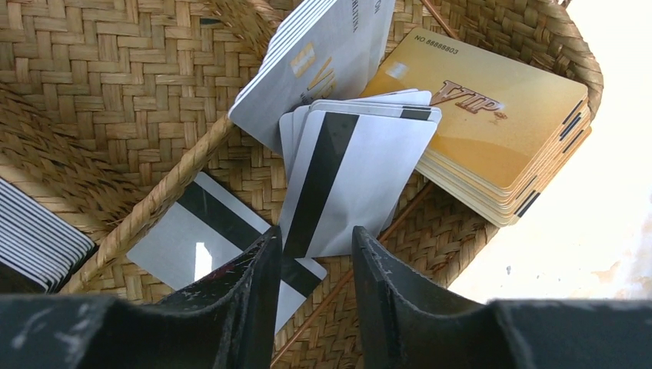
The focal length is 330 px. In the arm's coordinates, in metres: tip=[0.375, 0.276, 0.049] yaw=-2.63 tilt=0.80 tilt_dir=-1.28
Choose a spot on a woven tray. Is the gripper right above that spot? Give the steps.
Woven tray: pixel (132, 71)
Where the gripper would land: (317, 232)
Error right in the picture ≈ -0.079 m
Error up in the picture ≈ 0.072 m
Picture right, in the arm's axes = (cos(yaw), sin(yaw)) = (cos(-2.63), sin(-2.63)) = (-0.872, -0.490)
Picture up, in the arm's axes = (-sin(yaw), cos(yaw)) = (0.490, -0.872)
Move = error right × picture right + error up × picture up = -0.079 × (-0.872, -0.490) + 0.072 × (0.490, -0.872) = (0.104, -0.024) m
Target = tip + move = (0.375, 0.276) + (0.104, -0.024) = (0.479, 0.252) m
Length of the move = √(0.104² + (-0.024)²) = 0.107 m
Lined up (within 0.02 m)? 0.107 ≥ 0.02, so no
